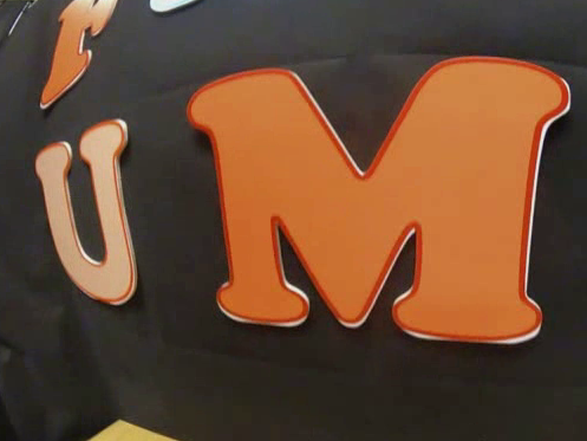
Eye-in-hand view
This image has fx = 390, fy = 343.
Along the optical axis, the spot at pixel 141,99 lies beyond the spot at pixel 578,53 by 0.187 metres.
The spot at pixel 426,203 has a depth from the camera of 0.302 metres.
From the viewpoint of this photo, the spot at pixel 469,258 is 0.296 metres away.
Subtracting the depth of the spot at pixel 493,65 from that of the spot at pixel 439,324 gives 0.064 metres.
